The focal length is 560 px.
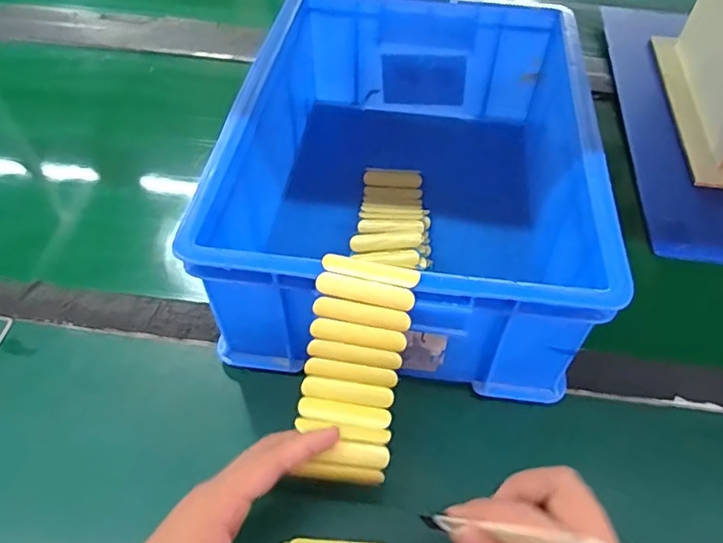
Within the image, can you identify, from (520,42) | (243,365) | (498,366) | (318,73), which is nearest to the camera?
(498,366)

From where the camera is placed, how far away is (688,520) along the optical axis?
0.419 metres

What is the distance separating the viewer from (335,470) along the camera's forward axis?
36.0cm

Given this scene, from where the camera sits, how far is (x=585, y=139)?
1.501 feet

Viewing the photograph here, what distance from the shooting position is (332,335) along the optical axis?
1.219 ft

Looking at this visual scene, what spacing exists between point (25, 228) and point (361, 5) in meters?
2.079

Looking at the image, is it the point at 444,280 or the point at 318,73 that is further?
the point at 318,73

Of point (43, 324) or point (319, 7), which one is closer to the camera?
point (43, 324)

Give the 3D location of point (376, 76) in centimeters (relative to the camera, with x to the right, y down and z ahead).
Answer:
(1.9, -23.8, 68.4)

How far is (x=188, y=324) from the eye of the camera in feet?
1.695

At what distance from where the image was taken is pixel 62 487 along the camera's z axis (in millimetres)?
434

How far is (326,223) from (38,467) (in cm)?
33.9

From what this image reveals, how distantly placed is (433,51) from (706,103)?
13.29 inches

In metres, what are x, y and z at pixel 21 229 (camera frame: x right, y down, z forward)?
(-1.329, -0.163, 2.236)

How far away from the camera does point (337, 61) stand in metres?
0.683

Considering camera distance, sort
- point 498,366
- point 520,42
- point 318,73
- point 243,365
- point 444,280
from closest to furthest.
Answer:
point 444,280 → point 498,366 → point 243,365 → point 520,42 → point 318,73

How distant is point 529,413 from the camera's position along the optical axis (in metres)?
0.470

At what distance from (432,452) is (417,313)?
16.4 cm

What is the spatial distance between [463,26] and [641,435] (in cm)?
45.1

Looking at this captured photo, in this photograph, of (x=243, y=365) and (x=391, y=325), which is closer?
(x=391, y=325)

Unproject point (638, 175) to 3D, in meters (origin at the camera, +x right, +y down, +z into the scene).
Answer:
(0.323, -0.112, 0.645)

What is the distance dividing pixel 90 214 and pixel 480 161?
1.945 m

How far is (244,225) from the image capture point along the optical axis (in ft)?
1.595
